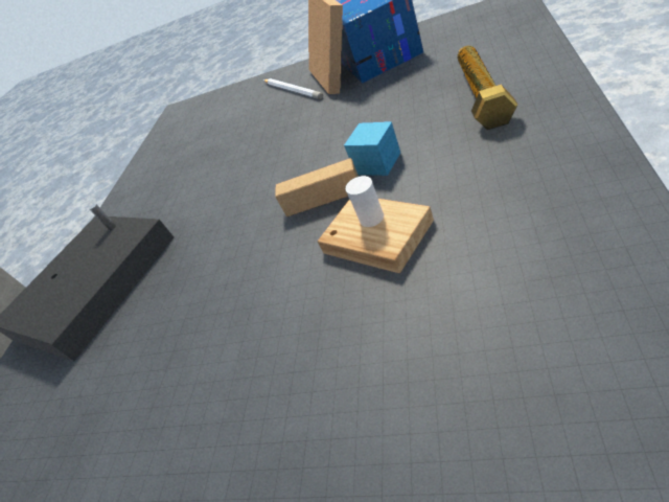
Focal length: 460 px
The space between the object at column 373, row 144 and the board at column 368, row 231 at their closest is 4.1cm.
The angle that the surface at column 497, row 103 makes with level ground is 89°.
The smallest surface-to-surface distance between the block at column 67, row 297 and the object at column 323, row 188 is 12.1cm.
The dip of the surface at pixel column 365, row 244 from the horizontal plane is 0°.
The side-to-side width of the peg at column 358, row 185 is 1.9cm.
